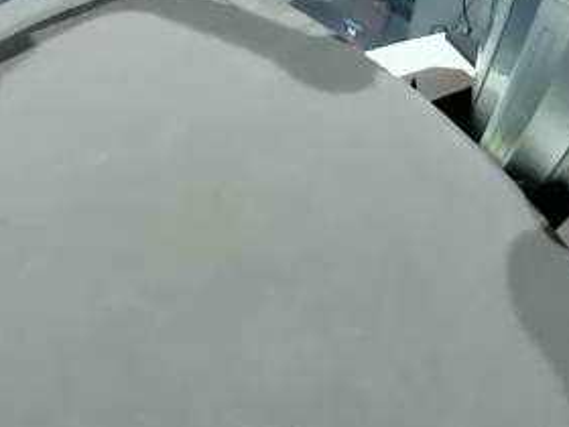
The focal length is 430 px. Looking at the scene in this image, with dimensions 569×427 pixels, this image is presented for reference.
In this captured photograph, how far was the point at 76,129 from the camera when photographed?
19.95 inches

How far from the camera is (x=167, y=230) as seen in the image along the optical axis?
42.2cm

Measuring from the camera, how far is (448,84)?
1028 mm

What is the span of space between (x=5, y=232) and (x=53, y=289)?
108 millimetres

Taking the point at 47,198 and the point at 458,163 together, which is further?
the point at 458,163

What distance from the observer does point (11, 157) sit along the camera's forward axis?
475mm

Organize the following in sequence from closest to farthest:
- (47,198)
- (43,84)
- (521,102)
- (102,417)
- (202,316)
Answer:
(102,417)
(202,316)
(47,198)
(43,84)
(521,102)

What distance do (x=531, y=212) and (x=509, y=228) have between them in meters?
0.06

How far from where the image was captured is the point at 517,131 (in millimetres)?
769

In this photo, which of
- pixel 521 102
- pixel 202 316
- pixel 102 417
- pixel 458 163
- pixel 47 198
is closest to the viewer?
pixel 102 417

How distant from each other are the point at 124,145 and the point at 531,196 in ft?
2.77

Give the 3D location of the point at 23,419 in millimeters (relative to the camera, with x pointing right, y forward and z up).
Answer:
(-226, 292, -175)

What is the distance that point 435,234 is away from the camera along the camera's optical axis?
17.80 inches

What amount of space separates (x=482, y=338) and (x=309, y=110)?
0.34m

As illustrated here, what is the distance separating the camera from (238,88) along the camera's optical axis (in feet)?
1.86

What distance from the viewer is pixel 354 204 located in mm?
463

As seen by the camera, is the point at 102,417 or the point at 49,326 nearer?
the point at 102,417

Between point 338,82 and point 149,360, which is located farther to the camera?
point 338,82

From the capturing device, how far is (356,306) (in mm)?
393

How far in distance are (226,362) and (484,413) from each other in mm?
250

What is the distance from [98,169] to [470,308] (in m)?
0.43

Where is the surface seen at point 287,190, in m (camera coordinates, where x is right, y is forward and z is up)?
(0.004, 0.466, 0.025)

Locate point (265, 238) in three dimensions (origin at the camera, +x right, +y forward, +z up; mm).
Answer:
(-19, 427, -25)
